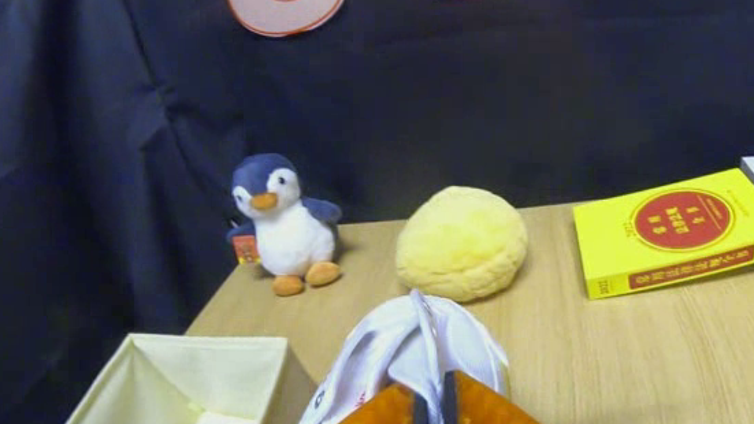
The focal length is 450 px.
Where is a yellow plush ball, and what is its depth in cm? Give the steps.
Location: (463, 242)
Edge pixels: (402, 227), (525, 261)
Size in the image = √((525 - 402)² + (261 - 227)²) = 128 px
Physical size ≈ 15.0 cm
Depth = focal length × physical size / size in the image = 450 × 15.0 / 128 = 52.7 cm
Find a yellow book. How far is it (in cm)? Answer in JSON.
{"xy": [680, 231], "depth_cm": 47.5}
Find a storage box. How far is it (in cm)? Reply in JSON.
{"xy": [147, 394], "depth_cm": 32.3}
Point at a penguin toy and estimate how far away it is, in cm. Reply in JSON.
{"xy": [283, 222], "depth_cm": 59.5}
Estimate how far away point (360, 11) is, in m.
0.68
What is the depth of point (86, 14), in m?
0.65
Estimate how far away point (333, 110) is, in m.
0.80
